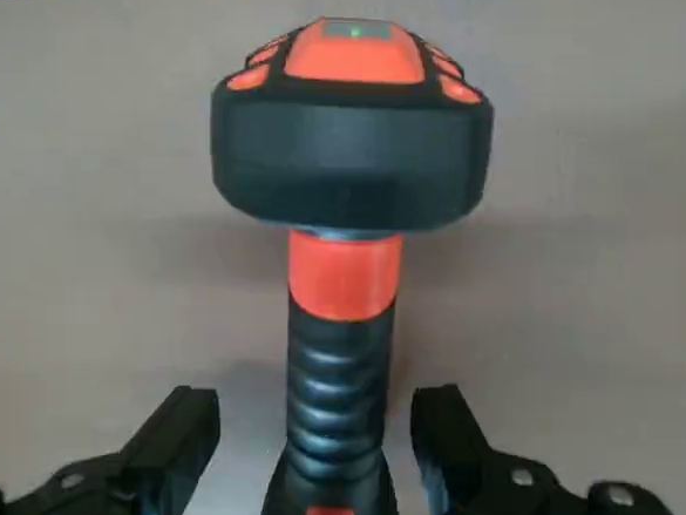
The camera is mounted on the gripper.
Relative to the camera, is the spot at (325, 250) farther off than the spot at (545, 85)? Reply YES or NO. NO
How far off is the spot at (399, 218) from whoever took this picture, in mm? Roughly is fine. 91 mm
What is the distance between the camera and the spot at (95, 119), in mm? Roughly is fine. 186 mm
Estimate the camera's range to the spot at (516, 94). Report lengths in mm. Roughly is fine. 177 mm
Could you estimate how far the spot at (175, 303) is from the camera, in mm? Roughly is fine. 198 mm
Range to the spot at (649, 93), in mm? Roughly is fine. 174 mm
